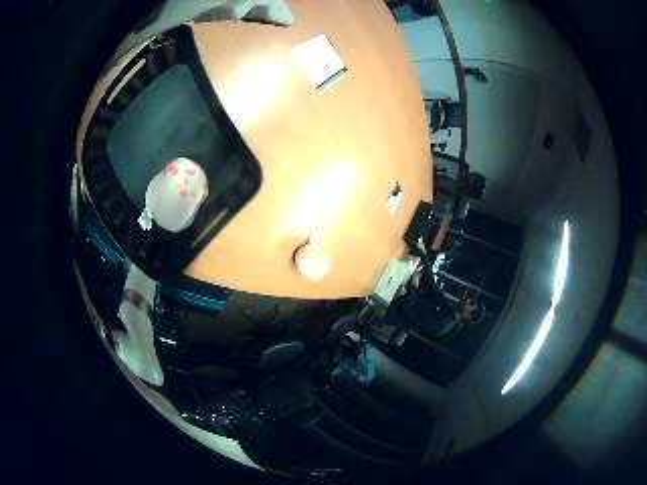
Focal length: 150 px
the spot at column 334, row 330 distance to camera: 58.3 in
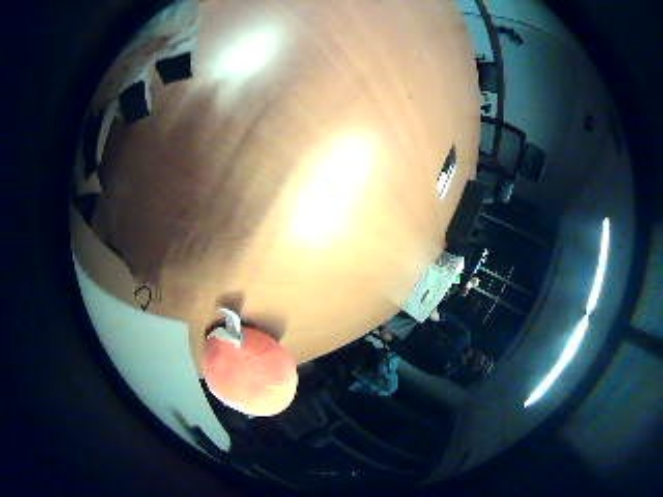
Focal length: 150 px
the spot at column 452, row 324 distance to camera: 42.0 in
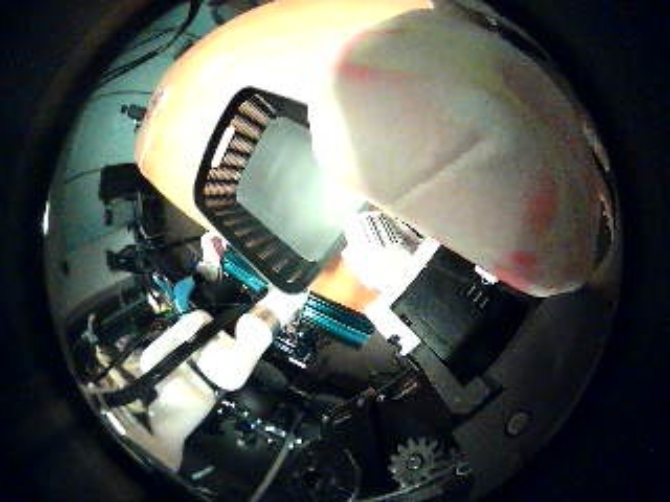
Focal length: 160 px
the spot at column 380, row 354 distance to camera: 51.6 in
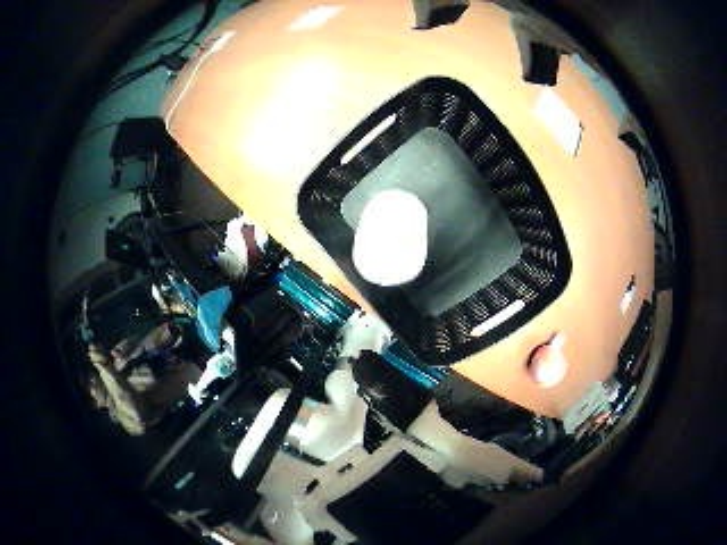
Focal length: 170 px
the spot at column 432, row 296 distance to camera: 13.9 in
